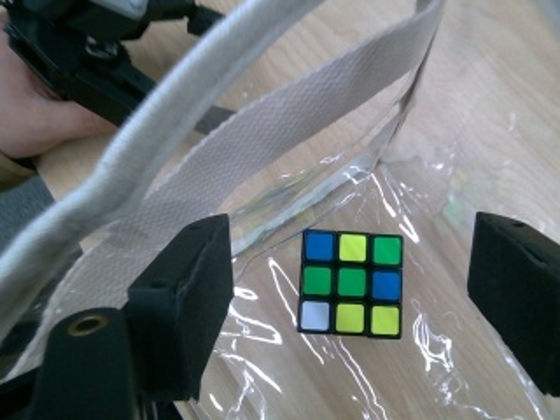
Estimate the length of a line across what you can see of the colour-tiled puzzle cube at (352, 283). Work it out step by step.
True span ~ 5.3 cm
Edge pixels: (349, 334), (355, 234)
Span in pixels = sqrt((355 - 349)**2 + (334 - 234)**2) = 100 px
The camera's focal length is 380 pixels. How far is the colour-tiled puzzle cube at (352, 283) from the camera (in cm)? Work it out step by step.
Distance from the camera = focal length * true span / span in pixels = 380 * 5.3 / 100 = 20.1 cm
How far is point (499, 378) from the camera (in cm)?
24.8
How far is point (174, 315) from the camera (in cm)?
6.4
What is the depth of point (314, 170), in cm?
27.9
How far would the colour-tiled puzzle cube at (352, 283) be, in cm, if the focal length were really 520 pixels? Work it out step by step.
Distance from the camera = focal length * true span / span in pixels = 520 * 5.3 / 100 = 27.6 cm
